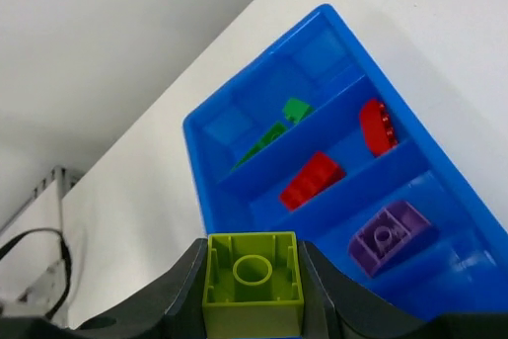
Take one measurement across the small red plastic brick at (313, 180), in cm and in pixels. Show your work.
Actual span ~ 6.3 cm
Opposite edges: (287, 207), (333, 161)
Span in the image = sqrt((333 - 287)**2 + (207 - 161)**2) = 65 px
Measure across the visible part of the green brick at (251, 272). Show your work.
Actual span ~ 3.5 cm
Opposite edges: (251, 234), (253, 337)
Span in the image = sqrt((253 - 251)**2 + (337 - 234)**2) = 103 px
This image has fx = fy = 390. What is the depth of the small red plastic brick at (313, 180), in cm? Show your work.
Distance from the camera = focal length * actual span / span in the image = 390 * 6.3 / 65 = 37.8 cm
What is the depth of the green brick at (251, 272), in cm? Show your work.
Distance from the camera = focal length * actual span / span in the image = 390 * 3.5 / 103 = 13.3 cm
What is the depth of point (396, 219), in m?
0.29
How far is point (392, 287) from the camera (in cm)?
29.6
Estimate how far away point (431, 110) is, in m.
0.36
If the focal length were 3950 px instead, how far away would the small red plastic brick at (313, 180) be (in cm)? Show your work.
Distance from the camera = focal length * actual span / span in the image = 3950 * 6.3 / 65 = 382.8 cm
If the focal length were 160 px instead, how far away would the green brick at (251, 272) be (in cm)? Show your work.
Distance from the camera = focal length * actual span / span in the image = 160 * 3.5 / 103 = 5.4 cm
